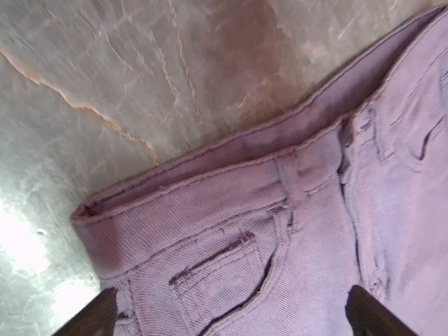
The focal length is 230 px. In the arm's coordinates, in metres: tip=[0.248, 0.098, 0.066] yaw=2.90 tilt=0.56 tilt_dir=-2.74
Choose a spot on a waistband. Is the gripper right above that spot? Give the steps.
Waistband: at (231, 178)
Spot straight below the gripper: (198, 249)
Offset right in the image ≈ 0.021 m
Offset up in the image ≈ 0.038 m
Image right, in the arm's axes = (cos(yaw), sin(yaw)) = (cos(2.90), sin(2.90)) = (-0.971, 0.239)
Image up, in the arm's axes = (-sin(yaw), cos(yaw)) = (-0.239, -0.971)
Move = offset right × image right + offset up × image up = 0.021 × (-0.971, 0.239) + 0.038 × (-0.239, -0.971) = (-0.029, -0.032) m
New position = tip + move = (0.248, 0.098) + (-0.029, -0.032) = (0.219, 0.066) m
Distance to move = √((-0.029)² + (-0.032)²) = 0.043 m
Lined up (within 0.02 m)? 0.043 ≥ 0.02, so no
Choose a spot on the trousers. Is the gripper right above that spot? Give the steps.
Trousers: at (233, 244)
Spot straight below the gripper: (198, 249)
Offset right in the image ≈ 0.023 m
Offset up in the image ≈ -0.003 m
Image right, in the arm's axes = (cos(yaw), sin(yaw)) = (cos(2.90), sin(2.90)) = (-0.971, 0.239)
Image up, in the arm's axes = (-sin(yaw), cos(yaw)) = (-0.239, -0.971)
Move = offset right × image right + offset up × image up = 0.023 × (-0.971, 0.239) + (-0.003) × (-0.239, -0.971) = (-0.022, 0.008) m
New position = tip + move = (0.248, 0.098) + (-0.022, 0.008) = (0.226, 0.106) m
Distance to move = √((-0.022)² + 0.008²) = 0.023 m
Lined up (within 0.02 m)? 0.023 ≥ 0.02, so no
